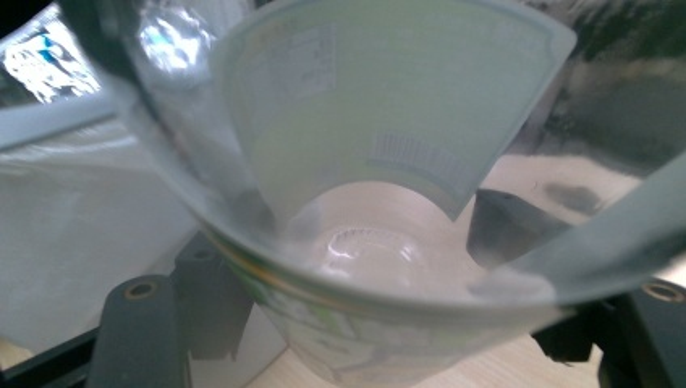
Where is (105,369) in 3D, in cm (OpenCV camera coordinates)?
(-3.3, 2.5, 4.9)

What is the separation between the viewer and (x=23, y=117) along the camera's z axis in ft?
0.465

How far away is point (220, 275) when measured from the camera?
0.074 m

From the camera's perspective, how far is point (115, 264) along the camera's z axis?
0.180 metres

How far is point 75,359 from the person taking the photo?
0.192 feet

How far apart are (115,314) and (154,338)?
0.034 ft

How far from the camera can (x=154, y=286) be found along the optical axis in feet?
0.217

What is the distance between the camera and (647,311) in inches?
2.40

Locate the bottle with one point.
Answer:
(363, 162)

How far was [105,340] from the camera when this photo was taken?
0.175 ft

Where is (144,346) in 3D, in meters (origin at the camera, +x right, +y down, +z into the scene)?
(-0.030, 0.023, 0.052)

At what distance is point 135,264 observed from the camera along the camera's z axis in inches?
7.23
